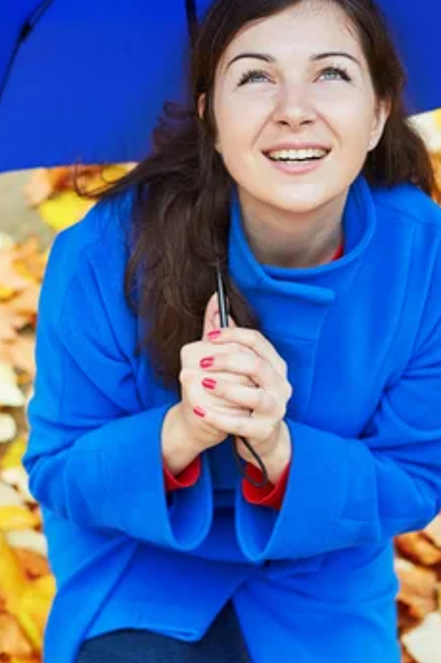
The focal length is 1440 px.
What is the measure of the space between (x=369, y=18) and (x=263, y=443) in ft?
2.06

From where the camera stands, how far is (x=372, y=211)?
217 centimetres

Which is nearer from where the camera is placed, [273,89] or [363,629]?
[273,89]

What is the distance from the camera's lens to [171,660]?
2250mm

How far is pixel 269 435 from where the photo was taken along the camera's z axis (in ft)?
6.50

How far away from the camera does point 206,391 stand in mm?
1899

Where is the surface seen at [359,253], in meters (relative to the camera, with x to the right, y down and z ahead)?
(0.20, -0.11, 2.11)

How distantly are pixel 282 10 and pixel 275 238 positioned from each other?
347 millimetres

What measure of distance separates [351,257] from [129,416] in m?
0.41

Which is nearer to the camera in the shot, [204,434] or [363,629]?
[204,434]

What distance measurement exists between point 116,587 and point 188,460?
32 centimetres

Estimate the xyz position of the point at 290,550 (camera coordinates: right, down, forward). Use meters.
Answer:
(0.10, 0.32, 2.14)

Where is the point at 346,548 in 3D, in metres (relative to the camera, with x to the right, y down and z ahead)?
(0.20, 0.35, 2.35)

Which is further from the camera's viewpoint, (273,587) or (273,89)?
(273,587)

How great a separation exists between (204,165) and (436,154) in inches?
64.4

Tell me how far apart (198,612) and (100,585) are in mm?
162

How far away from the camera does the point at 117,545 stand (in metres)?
2.31

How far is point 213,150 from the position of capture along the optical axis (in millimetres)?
2134

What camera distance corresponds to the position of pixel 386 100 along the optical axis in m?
2.11

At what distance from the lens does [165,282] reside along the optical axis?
2.12 metres

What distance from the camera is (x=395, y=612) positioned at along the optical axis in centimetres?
261
